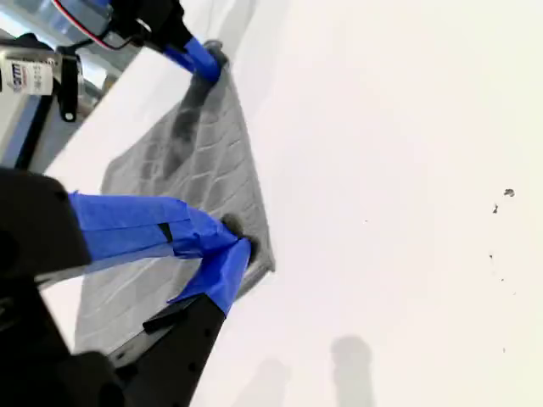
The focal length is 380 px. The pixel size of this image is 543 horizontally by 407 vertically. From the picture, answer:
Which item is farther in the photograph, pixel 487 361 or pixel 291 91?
pixel 291 91

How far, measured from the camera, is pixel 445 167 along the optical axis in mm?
173

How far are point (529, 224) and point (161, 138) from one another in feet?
1.050

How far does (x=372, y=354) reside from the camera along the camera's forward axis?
6.70 inches

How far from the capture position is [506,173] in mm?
154

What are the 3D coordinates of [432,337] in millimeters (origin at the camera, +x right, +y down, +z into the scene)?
(63, 54, 155)

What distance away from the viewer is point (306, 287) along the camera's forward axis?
0.206m

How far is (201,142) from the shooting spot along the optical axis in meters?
0.314

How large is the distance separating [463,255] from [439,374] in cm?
4.7

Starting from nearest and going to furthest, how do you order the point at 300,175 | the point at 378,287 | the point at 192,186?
the point at 378,287
the point at 300,175
the point at 192,186

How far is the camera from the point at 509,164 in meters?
0.154

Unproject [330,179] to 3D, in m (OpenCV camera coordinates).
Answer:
(0.032, -0.014, 0.218)

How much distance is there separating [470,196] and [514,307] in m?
0.046

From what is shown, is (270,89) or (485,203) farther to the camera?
(270,89)

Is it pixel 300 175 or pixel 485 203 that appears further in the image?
pixel 300 175

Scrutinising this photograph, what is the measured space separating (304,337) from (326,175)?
0.294 feet

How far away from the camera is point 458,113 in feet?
0.580

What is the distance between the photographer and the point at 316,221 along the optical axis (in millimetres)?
215

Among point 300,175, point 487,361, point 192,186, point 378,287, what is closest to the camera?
point 487,361

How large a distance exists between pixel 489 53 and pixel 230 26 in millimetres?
268

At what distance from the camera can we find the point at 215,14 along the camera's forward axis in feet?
1.352

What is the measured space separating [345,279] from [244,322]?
71 mm

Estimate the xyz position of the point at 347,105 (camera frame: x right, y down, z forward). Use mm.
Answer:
(43, -58, 228)
